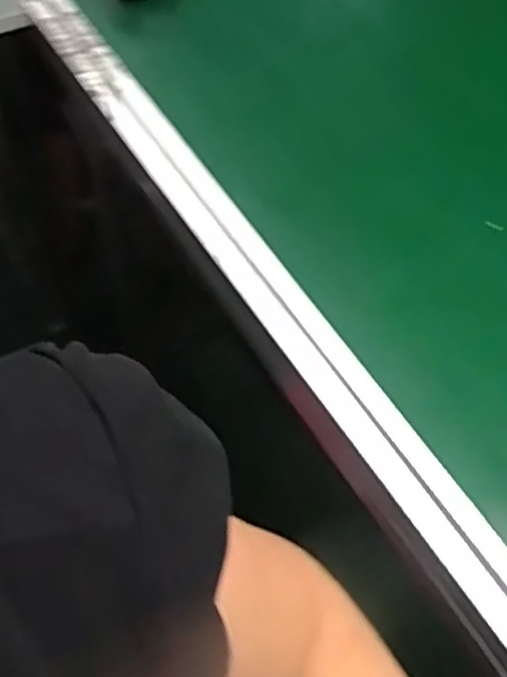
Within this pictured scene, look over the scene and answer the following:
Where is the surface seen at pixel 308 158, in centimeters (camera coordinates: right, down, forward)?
(12.8, -42.3, 146.1)

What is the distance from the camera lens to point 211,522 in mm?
226

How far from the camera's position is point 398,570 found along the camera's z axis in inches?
38.69

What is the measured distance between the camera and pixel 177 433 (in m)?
0.229

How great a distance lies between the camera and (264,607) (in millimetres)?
346

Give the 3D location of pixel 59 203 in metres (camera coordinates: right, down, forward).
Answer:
(-0.297, -0.209, 0.984)

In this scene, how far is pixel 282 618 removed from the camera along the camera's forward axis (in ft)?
1.128

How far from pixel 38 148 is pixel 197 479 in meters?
0.783

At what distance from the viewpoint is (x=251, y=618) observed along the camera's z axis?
344mm

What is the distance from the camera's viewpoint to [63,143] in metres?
0.872

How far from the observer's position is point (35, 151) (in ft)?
2.929

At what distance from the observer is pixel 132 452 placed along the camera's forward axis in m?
0.217

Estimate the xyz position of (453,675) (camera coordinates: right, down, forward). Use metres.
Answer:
(0.258, 0.418, 0.911)
